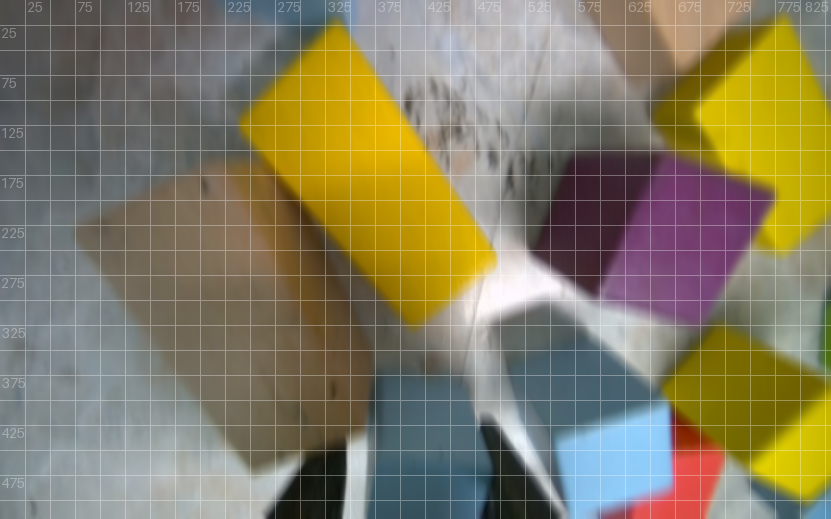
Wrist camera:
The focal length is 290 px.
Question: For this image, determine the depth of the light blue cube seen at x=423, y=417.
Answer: 0.082m

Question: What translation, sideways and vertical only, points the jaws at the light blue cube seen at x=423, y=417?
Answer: 0.003m to the right; 0.015m up

